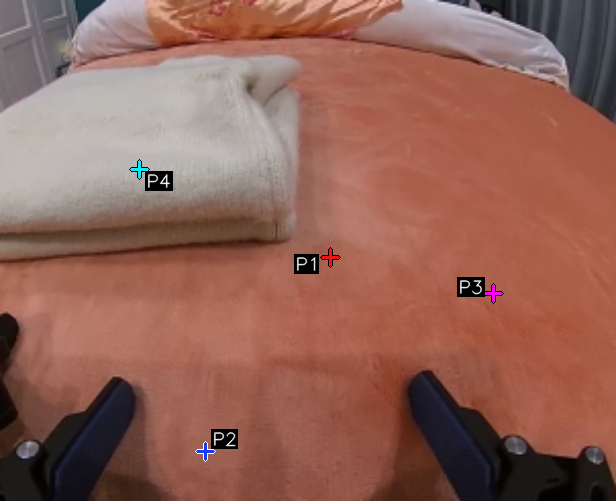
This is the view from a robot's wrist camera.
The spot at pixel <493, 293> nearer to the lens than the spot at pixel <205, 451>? No.
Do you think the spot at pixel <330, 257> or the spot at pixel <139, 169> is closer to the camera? spot at pixel <139, 169>
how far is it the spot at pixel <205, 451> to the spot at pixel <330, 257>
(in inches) 3.9
